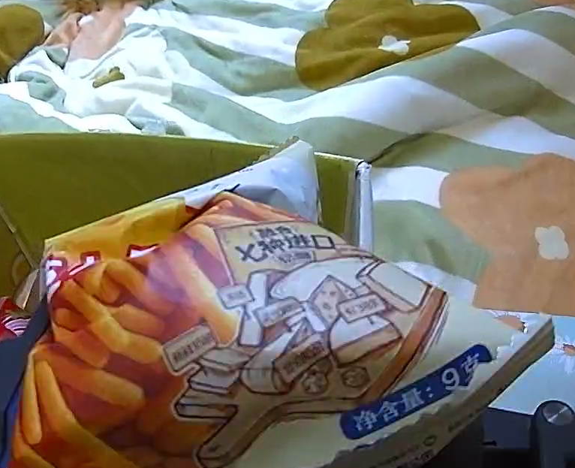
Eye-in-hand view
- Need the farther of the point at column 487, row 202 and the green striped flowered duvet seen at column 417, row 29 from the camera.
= green striped flowered duvet seen at column 417, row 29
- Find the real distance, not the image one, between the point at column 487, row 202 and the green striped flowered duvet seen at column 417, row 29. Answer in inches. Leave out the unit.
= 11.8
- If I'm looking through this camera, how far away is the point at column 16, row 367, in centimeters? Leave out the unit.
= 7.3
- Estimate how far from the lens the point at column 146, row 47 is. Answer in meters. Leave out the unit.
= 0.684
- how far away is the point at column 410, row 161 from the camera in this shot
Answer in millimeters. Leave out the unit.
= 538
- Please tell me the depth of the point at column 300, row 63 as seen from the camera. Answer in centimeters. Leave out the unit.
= 62.8
